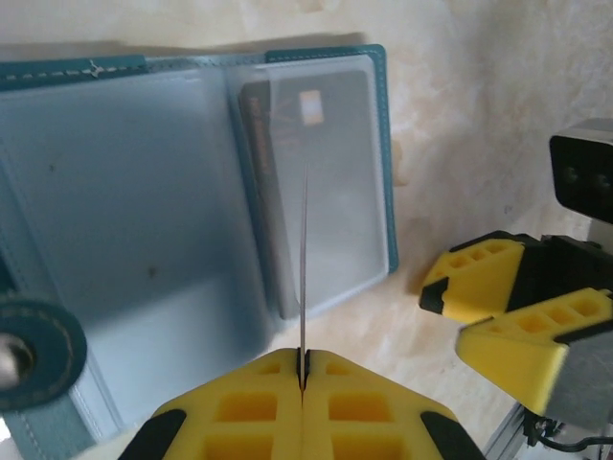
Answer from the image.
measured depth of the grey card at 321,183 - 140 mm.
measured depth of the card holder at 135,220 - 102 mm.
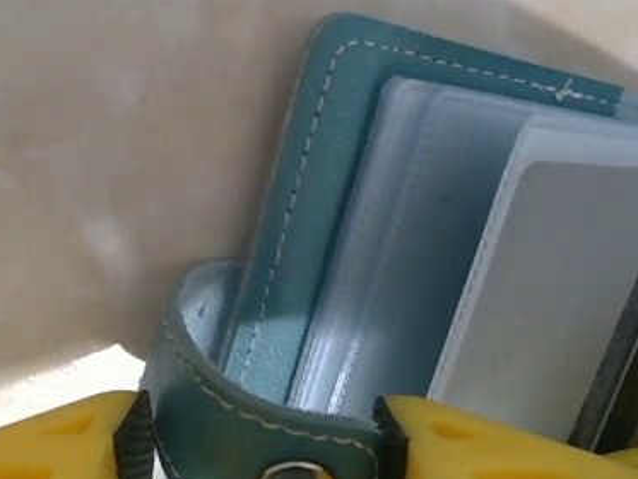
measured depth of pixel 332,226 - 98 mm.
measured depth of the card holder at 320,142 - 94 mm.
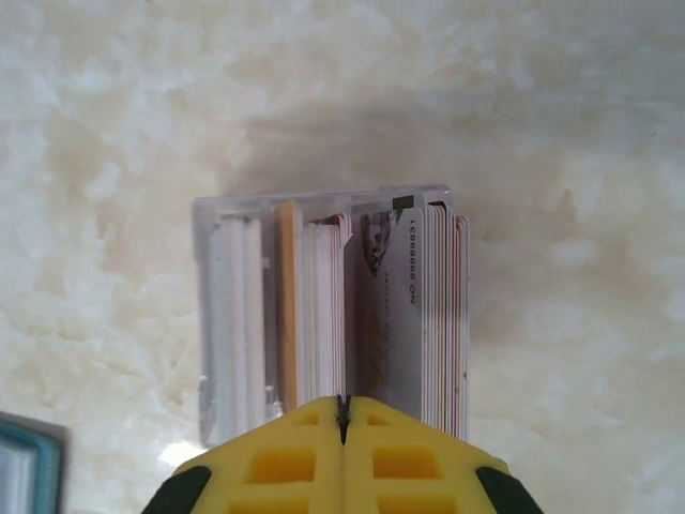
measured depth of the holder at 21,471 - 235 mm.
measured depth of the credit cards at 407,300 - 125 mm.
